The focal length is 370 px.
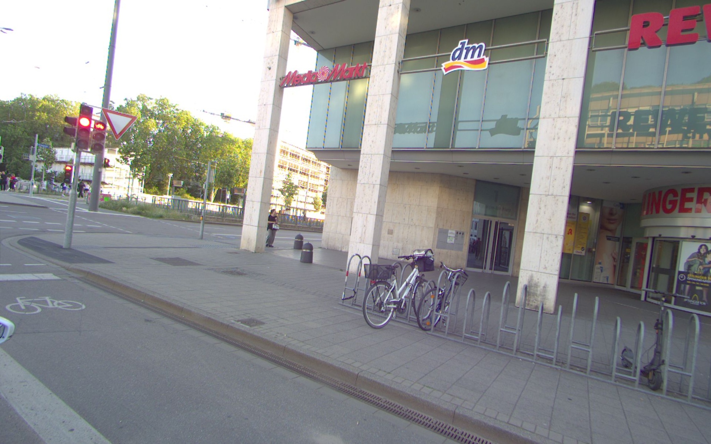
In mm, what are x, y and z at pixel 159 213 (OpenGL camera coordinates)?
(-14614, 1331, -26955)

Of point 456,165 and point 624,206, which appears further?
point 624,206

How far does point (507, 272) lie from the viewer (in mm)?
19747

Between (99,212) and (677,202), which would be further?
(99,212)

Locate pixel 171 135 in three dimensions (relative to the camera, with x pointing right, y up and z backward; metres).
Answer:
(-38.81, 19.49, -76.50)

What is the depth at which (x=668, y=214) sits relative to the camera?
1278 centimetres

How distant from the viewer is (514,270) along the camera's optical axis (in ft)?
57.2

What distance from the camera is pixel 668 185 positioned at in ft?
42.1

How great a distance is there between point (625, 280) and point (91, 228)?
24.9m

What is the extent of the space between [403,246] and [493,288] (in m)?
5.70

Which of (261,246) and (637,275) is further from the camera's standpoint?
(637,275)

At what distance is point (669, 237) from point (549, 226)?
301 inches

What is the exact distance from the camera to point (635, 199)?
54.0ft

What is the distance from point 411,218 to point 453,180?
2569 millimetres

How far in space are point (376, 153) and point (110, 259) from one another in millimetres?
7662

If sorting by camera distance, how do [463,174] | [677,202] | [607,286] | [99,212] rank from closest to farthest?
1. [677,202]
2. [463,174]
3. [607,286]
4. [99,212]

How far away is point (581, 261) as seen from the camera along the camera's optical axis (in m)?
20.5

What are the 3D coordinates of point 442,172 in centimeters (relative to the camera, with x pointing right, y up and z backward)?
(381, 255, -1632)

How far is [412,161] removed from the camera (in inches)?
585

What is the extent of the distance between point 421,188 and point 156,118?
77.8m

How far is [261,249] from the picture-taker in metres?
14.3

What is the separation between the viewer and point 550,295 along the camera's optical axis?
876cm

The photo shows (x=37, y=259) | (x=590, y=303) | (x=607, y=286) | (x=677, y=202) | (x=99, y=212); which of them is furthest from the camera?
(x=99, y=212)
